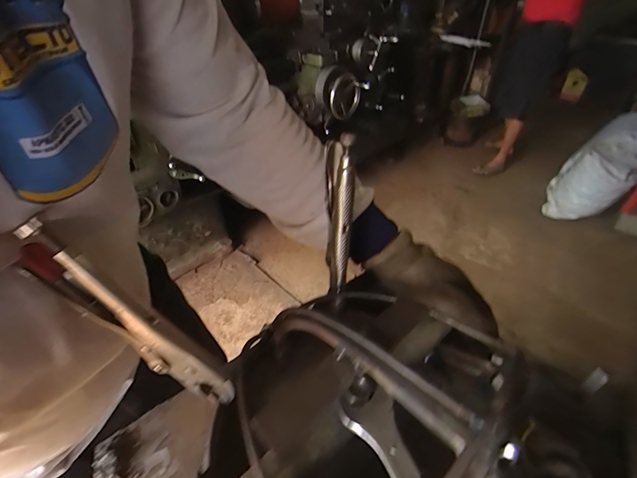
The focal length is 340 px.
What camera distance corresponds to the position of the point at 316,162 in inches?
12.94

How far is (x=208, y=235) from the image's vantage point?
5.045ft

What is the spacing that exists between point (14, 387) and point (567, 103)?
101.70 inches

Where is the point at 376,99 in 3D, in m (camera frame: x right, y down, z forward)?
(0.271, -0.658, 1.577)

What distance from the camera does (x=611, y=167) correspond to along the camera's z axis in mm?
1513

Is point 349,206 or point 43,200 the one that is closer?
point 43,200

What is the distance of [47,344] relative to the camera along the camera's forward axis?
214 mm

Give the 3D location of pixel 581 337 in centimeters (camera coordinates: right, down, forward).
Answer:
(102.0, 38.0, 130.7)

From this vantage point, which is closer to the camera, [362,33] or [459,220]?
[362,33]

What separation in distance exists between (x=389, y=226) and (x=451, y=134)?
230.7 cm

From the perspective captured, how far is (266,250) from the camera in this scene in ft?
5.357

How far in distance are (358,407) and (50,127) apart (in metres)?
0.244

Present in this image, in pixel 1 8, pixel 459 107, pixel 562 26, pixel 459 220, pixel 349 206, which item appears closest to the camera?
pixel 1 8

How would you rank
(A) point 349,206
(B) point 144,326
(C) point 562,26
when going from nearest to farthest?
(B) point 144,326 < (A) point 349,206 < (C) point 562,26

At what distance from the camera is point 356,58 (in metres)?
1.344

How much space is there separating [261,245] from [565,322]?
134.0cm

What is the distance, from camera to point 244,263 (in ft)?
5.088

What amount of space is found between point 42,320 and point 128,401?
0.799 ft

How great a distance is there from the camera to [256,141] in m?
0.318

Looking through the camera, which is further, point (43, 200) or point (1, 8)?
point (43, 200)

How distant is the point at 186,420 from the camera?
0.277 metres

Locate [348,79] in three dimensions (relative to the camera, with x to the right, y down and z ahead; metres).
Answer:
(0.123, -0.655, 1.369)

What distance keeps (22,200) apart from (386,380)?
23.0 cm
